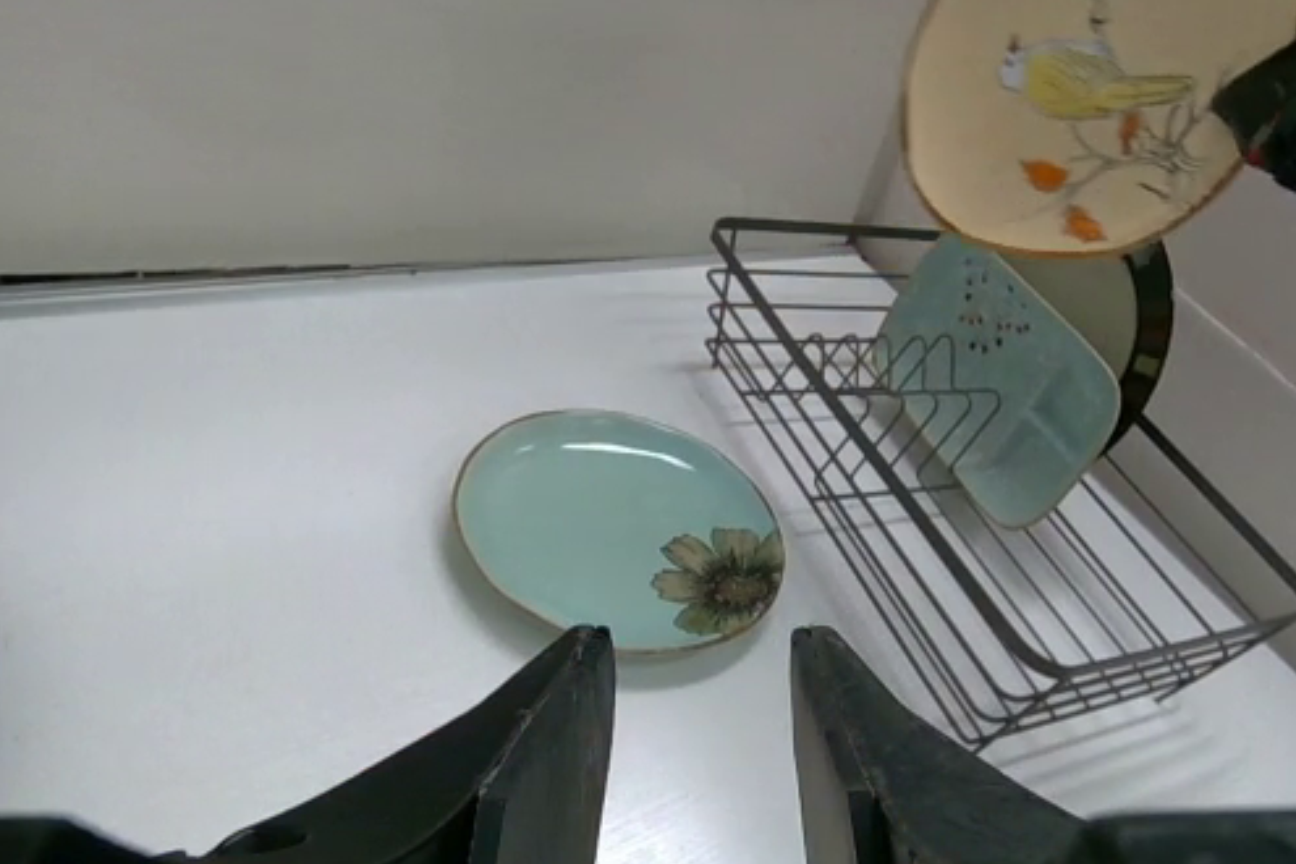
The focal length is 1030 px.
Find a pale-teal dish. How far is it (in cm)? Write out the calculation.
Pixel: (600, 517)
Edge pixels: (464, 471), (776, 587)
Apparent span = √((776 - 464)² + (587 - 471)²) = 333 px
Real span ≈ 19.3 cm
Distance = focal length × real span / apparent span = 1030 × 19.3 / 333 = 59.7 cm
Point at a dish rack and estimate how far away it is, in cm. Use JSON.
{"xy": [1140, 587], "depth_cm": 76.2}
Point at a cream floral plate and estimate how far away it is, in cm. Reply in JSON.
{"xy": [1093, 17], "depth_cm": 47.0}
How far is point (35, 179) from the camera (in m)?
0.580
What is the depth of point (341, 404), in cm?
61.6
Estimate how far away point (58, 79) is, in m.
0.554
